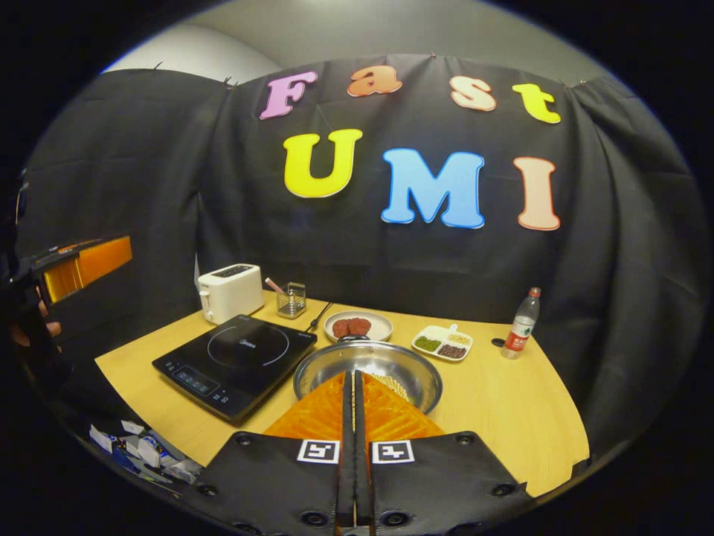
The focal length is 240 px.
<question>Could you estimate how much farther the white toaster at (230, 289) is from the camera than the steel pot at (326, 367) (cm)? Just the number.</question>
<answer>17.5</answer>
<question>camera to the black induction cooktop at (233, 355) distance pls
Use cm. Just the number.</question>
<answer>41.3</answer>
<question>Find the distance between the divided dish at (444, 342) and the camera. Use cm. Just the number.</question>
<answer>61.8</answer>
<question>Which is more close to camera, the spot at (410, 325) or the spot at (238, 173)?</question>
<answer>spot at (410, 325)</answer>
